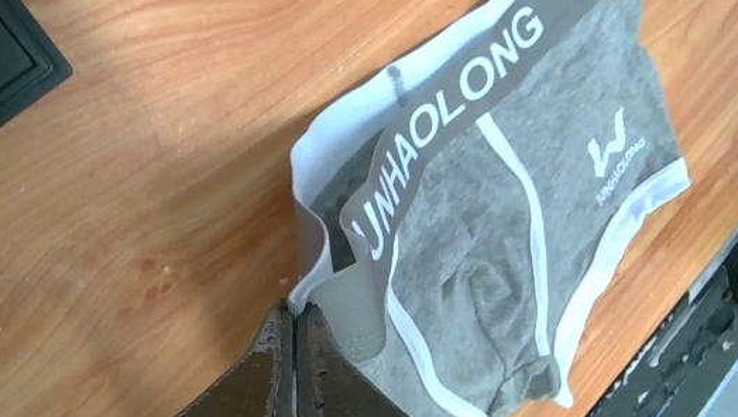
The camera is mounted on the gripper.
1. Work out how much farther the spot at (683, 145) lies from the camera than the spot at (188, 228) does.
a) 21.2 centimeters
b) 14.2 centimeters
a
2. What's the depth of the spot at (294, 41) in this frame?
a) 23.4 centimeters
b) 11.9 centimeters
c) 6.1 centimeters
a
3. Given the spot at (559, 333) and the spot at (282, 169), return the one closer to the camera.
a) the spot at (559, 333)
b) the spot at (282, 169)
b
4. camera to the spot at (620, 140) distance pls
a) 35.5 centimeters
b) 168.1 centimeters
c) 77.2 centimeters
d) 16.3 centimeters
a
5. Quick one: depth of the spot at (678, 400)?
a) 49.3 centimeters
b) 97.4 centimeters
a
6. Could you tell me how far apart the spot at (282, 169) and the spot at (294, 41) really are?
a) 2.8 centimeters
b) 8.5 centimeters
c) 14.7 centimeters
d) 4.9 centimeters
d
